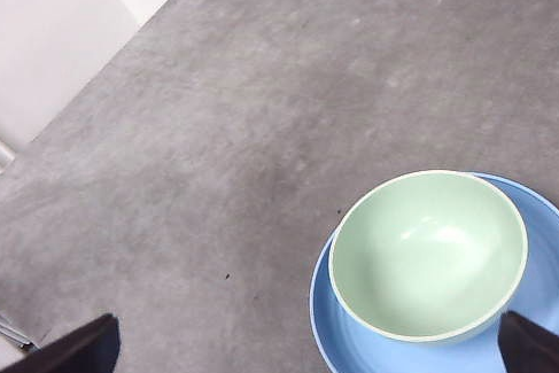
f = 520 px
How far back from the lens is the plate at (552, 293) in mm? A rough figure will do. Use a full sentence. Seen from the camera, the plate at (552, 293) lies at a depth of 361 mm.
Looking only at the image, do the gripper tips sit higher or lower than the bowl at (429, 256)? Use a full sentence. The gripper tips are lower in the image.
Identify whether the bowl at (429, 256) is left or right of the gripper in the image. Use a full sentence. Relative to the end effector, the bowl at (429, 256) falls on the right.
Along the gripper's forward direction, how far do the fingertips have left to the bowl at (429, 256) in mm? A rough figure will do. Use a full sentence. Looking down the gripper's axis, the fingertips are behind the bowl at (429, 256) by 263 mm.
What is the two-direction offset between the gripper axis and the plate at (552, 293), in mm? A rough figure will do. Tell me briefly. Go 169 mm to the right and 116 mm down.
